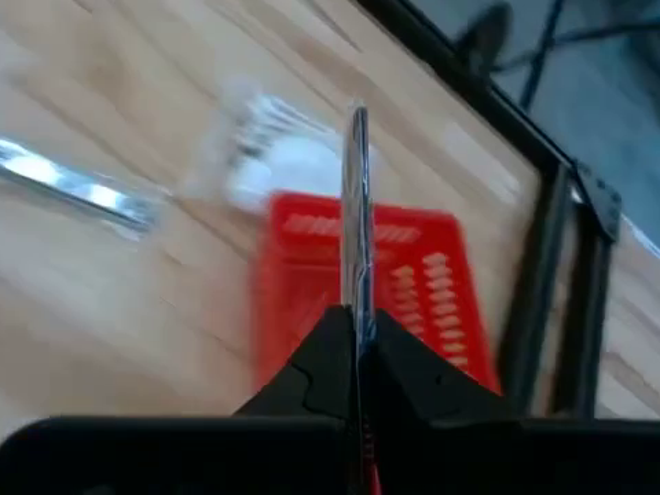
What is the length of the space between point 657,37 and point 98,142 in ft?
13.410

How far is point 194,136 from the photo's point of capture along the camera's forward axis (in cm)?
24.9

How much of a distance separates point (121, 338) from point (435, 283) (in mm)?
161

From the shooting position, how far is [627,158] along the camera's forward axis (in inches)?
95.90

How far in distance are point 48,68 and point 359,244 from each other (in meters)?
0.207

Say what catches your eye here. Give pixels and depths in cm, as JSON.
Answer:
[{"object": "red basket", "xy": [425, 297], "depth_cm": 25.3}, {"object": "thin silvery sachet", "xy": [358, 193], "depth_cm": 12.0}]

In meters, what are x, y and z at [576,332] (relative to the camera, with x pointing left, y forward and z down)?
(-0.182, 0.334, 0.062)

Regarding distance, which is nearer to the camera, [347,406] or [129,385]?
[347,406]

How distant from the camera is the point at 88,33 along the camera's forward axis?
0.240 metres

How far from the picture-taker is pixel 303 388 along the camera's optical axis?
0.213 feet

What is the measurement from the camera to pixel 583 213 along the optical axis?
39.2 centimetres

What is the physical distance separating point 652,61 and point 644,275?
3.536 metres

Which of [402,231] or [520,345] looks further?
[520,345]

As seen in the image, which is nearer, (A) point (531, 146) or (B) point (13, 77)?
(B) point (13, 77)

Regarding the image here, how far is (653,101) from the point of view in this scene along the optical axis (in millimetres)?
2888

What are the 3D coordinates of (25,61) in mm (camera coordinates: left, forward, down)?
(153, 217, -93)

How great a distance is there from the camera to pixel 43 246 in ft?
0.633

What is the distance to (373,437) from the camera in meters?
0.086
